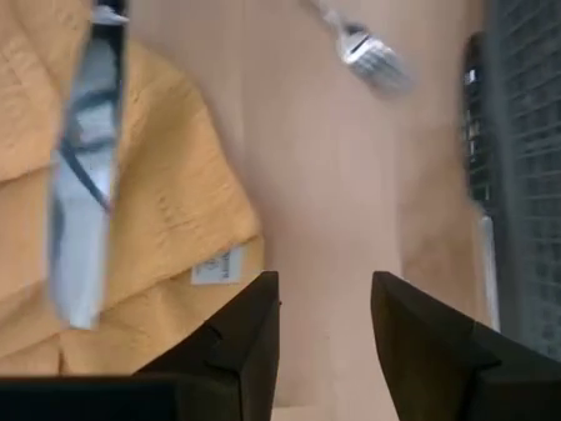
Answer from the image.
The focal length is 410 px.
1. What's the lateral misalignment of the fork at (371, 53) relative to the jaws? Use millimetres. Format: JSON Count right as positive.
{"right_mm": 41}
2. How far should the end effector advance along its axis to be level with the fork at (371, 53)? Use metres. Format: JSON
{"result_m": 0.176}
